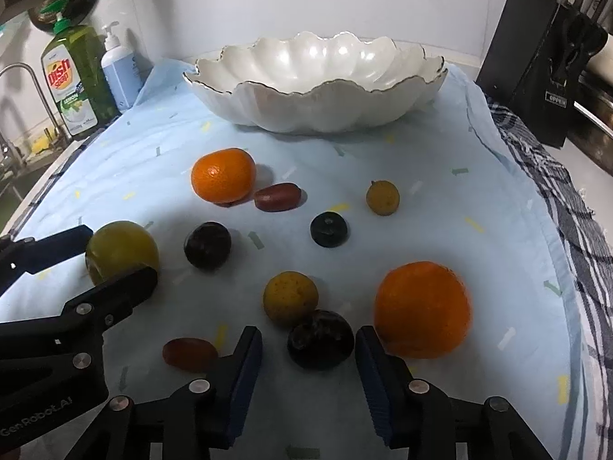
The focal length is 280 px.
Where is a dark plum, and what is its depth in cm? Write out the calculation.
Location: (321, 338)
Edges: (295, 363), (346, 321)
Apparent size = √((346 - 295)² + (363 - 321)²) = 66 px
Physical size ≈ 2.8 cm
Distance from the camera = focal length × physical size / apparent size = 280 × 2.8 / 66 = 11.9 cm
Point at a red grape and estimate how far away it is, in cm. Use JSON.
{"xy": [189, 353], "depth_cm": 11.9}
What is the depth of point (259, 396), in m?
0.112
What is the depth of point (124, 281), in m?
0.109
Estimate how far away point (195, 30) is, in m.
0.326
